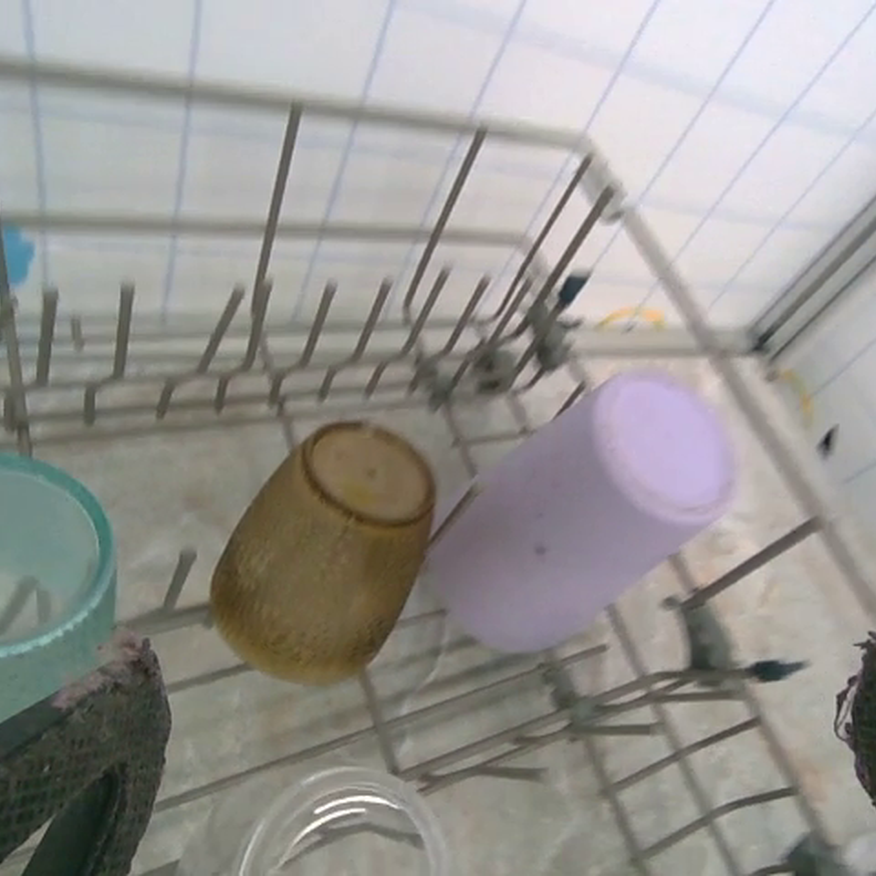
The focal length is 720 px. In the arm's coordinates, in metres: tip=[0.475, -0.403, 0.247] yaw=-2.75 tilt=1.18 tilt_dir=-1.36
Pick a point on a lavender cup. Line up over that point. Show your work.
Lavender cup: pixel (586, 513)
Going straight down, the gripper lands at: (317, 835)
Offset right in the picture ≈ 0.070 m
Offset up in the picture ≈ 0.100 m
Picture right, in the arm's axes = (cos(yaw), sin(yaw)) = (cos(-2.75), sin(-2.75)) = (-0.924, -0.382)
Picture up, in the arm's axes = (-sin(yaw), cos(yaw)) = (0.382, -0.924)
Move = offset right × picture right + offset up × picture up = 0.070 × (-0.924, -0.382) + 0.100 × (0.382, -0.924) = (-0.026, -0.119) m
New position = tip + move = (0.475, -0.403) + (-0.026, -0.119) = (0.449, -0.522) m
Distance to move = √((-0.026)² + (-0.119)²) = 0.122 m
Already lined up (within 0.02 m)? 0.122 ≥ 0.02, so no
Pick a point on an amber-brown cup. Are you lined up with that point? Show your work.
Amber-brown cup: pixel (325, 550)
Going straight down, the gripper lands at: (317, 835)
Offset right in the picture ≈ -0.009 m
Offset up in the picture ≈ 0.083 m
Picture right, in the arm's axes = (cos(yaw), sin(yaw)) = (cos(-2.75), sin(-2.75)) = (-0.924, -0.382)
Picture up, in the arm's axes = (-sin(yaw), cos(yaw)) = (0.382, -0.924)
Move = offset right × picture right + offset up × picture up = -0.009 × (-0.924, -0.382) + 0.083 × (0.382, -0.924) = (0.040, -0.073) m
New position = tip + move = (0.475, -0.403) + (0.040, -0.073) = (0.515, -0.476) m
Distance to move = √(0.040² + (-0.073)²) = 0.083 m
Lined up (within 0.02 m)? 0.083 ≥ 0.02, so no
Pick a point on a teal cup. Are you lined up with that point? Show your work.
Teal cup: pixel (2, 584)
Going straight down, the gripper lands at: (317, 835)
Offset right in the picture ≈ -0.087 m
Offset up in the picture ≈ 0.044 m
Picture right, in the arm's axes = (cos(yaw), sin(yaw)) = (cos(-2.75), sin(-2.75)) = (-0.924, -0.382)
Picture up, in the arm's axes = (-sin(yaw), cos(yaw)) = (0.382, -0.924)
Move = offset right × picture right + offset up × picture up = -0.087 × (-0.924, -0.382) + 0.044 × (0.382, -0.924) = (0.097, -0.007) m
New position = tip + move = (0.475, -0.403) + (0.097, -0.007) = (0.572, -0.410) m
Distance to move = √(0.097² + (-0.007)²) = 0.097 m
Lined up (within 0.02 m)? 0.097 ≥ 0.02, so no
